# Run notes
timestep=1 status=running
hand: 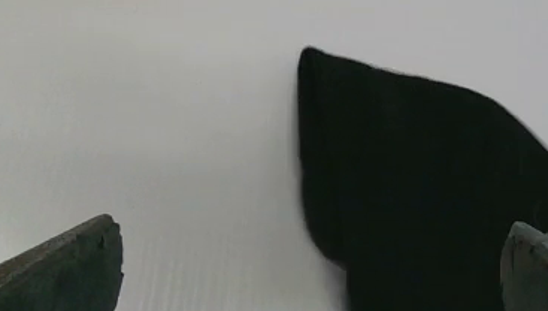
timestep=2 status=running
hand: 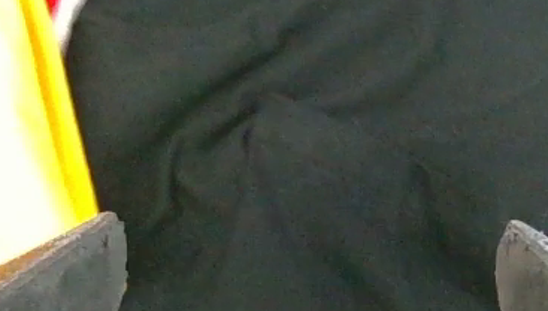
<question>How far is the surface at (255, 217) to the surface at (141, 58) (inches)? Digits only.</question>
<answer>3.5</answer>
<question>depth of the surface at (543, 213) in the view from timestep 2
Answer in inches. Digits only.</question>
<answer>11.7</answer>
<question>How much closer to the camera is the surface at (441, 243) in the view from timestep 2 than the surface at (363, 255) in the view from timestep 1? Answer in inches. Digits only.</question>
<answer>2.5</answer>
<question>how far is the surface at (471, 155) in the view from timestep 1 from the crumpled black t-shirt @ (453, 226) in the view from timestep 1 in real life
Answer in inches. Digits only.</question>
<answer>2.0</answer>
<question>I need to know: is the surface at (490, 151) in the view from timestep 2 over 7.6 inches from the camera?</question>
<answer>yes</answer>
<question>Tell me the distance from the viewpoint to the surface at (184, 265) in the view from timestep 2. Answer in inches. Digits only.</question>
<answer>11.3</answer>
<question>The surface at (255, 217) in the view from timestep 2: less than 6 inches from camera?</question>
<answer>no</answer>
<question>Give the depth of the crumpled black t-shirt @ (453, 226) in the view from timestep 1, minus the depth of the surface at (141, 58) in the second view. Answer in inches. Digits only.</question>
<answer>3.3</answer>
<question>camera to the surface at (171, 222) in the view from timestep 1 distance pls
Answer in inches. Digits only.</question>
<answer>12.9</answer>
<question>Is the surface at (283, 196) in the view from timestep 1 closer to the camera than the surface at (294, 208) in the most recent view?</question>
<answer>no</answer>
